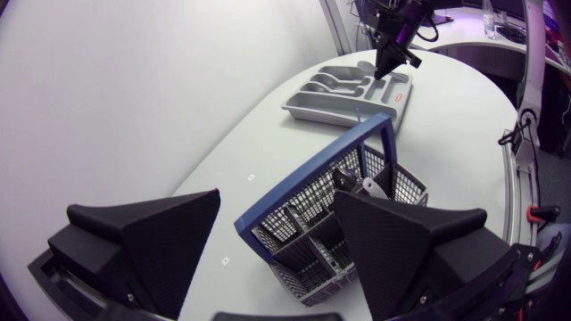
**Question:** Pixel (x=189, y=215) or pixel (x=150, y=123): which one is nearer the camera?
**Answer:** pixel (x=189, y=215)

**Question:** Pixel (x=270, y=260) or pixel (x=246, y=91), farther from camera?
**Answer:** pixel (x=246, y=91)

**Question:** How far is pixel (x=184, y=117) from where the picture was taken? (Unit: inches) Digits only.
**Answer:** 25

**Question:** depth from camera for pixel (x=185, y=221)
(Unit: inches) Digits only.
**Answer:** 3

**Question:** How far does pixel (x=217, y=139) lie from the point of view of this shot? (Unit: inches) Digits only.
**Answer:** 30

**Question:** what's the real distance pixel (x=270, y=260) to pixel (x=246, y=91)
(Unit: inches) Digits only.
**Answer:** 28

